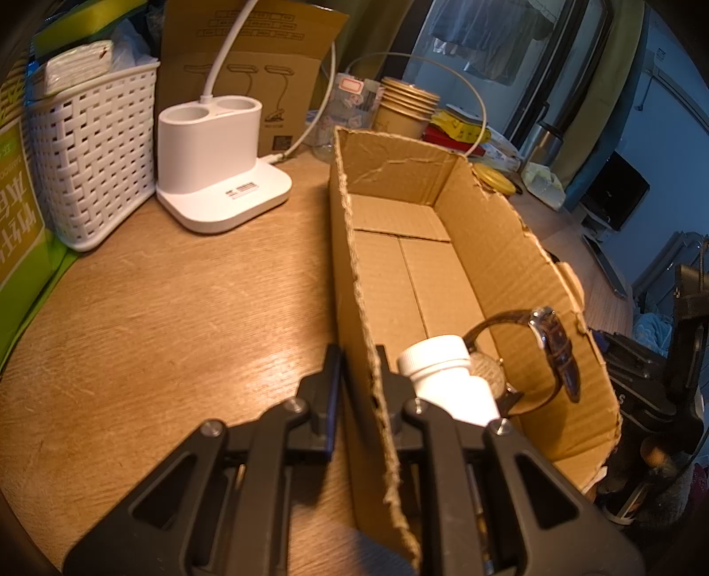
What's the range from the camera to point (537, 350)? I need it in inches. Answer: 5.3
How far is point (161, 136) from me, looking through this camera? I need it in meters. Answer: 0.136
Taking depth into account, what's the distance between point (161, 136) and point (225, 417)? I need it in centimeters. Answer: 18.7
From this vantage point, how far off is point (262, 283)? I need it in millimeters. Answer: 159
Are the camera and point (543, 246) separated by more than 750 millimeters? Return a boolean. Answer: False
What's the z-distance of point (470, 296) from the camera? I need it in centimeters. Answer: 19.9
